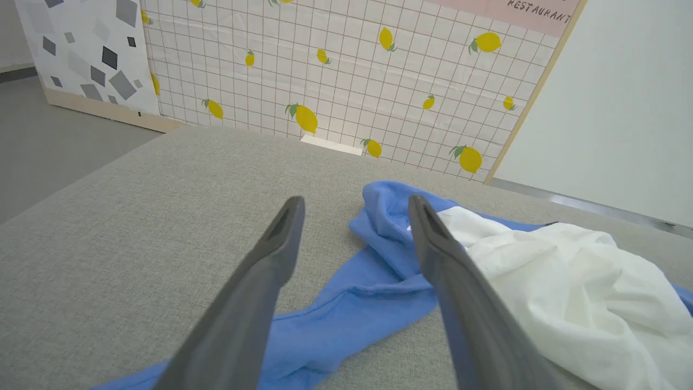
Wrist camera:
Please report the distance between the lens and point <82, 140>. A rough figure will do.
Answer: 37 inches
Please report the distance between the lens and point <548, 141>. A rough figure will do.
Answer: 39 inches
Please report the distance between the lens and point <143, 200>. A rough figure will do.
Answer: 10 inches
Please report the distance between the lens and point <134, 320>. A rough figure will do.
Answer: 7 inches
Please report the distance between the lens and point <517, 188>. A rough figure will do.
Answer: 44 inches
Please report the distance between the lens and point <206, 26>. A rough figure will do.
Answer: 32 inches
